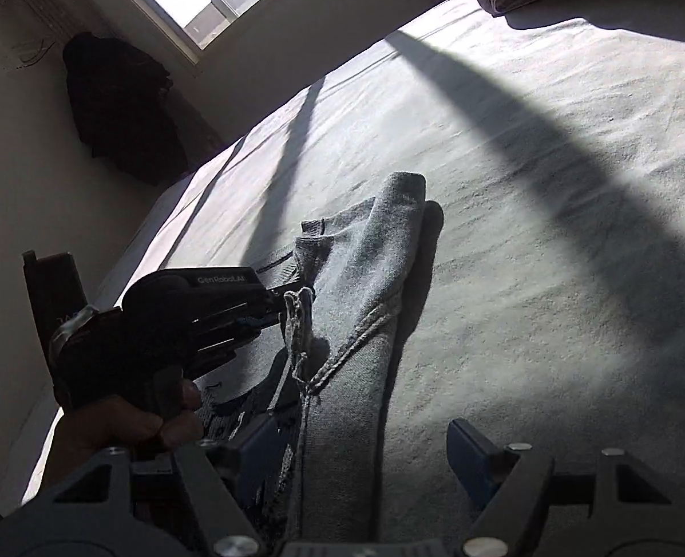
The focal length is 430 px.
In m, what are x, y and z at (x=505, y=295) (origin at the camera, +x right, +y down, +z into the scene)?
(0.082, 0.007, 0.202)

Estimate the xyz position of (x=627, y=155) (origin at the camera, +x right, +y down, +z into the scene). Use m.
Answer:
(0.171, -0.080, 0.209)

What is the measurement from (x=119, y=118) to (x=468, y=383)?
2484 mm

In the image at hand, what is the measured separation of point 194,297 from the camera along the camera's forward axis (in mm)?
209

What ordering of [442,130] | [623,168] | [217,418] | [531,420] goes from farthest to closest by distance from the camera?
[442,130] > [217,418] > [623,168] > [531,420]

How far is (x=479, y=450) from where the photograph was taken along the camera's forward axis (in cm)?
9.6

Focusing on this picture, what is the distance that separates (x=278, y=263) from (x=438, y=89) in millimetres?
299

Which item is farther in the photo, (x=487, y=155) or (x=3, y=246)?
(x=3, y=246)

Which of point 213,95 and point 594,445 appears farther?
point 213,95

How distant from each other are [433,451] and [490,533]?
0.114m

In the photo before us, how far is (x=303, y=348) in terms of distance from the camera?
265mm

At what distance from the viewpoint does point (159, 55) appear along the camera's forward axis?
2217mm

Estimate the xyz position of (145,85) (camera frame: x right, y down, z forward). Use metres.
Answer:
(-1.125, -1.123, 2.064)

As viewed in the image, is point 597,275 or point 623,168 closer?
point 597,275

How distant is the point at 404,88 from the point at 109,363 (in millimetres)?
562

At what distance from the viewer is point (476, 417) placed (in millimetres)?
164

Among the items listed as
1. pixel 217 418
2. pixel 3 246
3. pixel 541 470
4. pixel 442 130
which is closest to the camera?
pixel 541 470

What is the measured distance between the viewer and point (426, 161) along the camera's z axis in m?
0.367

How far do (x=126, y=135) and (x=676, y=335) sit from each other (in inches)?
99.57

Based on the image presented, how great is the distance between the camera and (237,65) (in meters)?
2.269

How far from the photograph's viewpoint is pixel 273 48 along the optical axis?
2.197 m

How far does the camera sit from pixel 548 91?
0.314 m

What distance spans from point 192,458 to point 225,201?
78.5 centimetres
